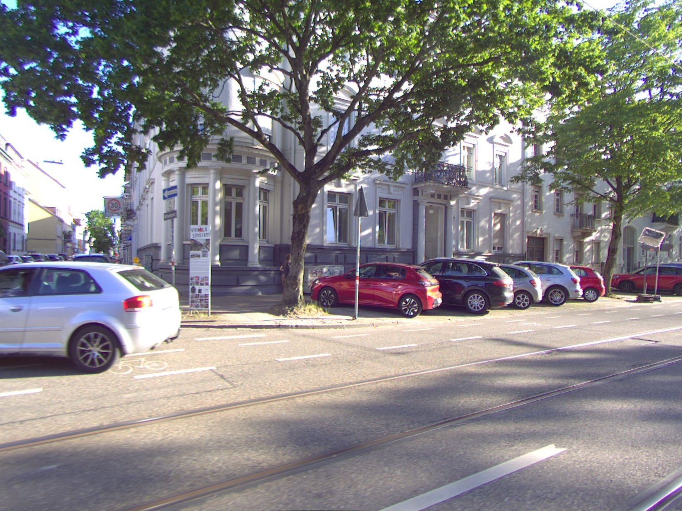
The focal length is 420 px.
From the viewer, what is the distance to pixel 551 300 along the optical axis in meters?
17.0

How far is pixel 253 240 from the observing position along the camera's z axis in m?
15.8

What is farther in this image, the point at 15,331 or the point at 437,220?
the point at 437,220

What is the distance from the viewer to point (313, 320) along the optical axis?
9.75m

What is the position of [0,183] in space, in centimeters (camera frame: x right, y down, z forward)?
(-3433, -701, 4077)

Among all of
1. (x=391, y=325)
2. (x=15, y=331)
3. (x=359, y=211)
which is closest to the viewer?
(x=15, y=331)

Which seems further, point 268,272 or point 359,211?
point 268,272

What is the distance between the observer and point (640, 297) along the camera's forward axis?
1963 centimetres

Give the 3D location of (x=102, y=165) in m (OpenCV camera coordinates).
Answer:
(-6.28, -2.28, 10.77)

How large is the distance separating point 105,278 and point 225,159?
10.2 metres

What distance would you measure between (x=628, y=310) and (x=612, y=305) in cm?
188

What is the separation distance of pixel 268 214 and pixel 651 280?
2253cm

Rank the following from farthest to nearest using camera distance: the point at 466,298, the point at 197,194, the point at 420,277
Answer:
the point at 197,194, the point at 466,298, the point at 420,277

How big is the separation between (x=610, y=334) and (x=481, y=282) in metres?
4.46

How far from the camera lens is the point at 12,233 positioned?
45.8 meters

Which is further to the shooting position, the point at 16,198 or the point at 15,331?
the point at 16,198

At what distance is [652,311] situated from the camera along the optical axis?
14.2 m

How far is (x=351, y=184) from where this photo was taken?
60.4ft

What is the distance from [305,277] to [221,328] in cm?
800

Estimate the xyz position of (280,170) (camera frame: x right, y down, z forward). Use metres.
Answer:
(-2.51, -3.36, 17.13)

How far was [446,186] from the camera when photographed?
2144cm

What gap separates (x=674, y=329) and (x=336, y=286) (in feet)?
27.0

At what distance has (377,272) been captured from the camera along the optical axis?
1250 cm
